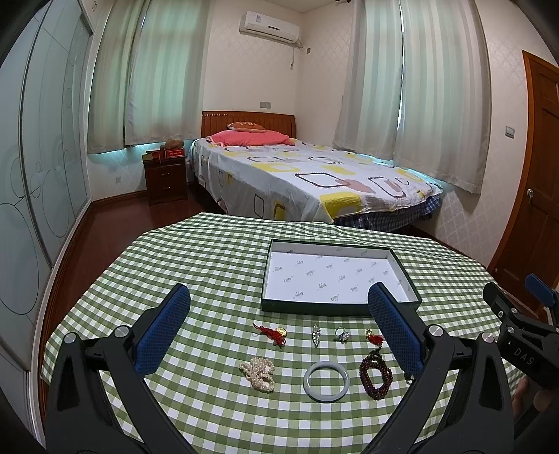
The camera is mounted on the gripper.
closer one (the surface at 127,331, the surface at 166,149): The surface at 127,331
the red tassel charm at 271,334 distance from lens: 0.32 m
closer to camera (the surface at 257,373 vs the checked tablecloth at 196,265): The surface at 257,373
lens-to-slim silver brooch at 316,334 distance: 0.33 m
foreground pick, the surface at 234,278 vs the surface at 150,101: The surface at 234,278
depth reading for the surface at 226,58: 1.99 m
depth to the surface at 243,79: 2.26 m
